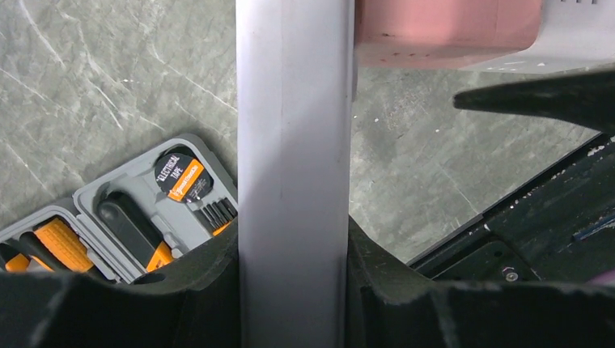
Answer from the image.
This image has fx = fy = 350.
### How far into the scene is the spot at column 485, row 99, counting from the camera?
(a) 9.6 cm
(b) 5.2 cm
a

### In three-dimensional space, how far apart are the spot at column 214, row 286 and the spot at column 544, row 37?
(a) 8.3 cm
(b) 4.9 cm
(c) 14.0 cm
c

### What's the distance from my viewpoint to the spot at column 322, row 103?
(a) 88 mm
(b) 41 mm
a

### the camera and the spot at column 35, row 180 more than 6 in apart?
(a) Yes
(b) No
a

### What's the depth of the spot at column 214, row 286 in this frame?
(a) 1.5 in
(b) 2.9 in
b

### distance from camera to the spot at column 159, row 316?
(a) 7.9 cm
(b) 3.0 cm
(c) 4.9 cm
c

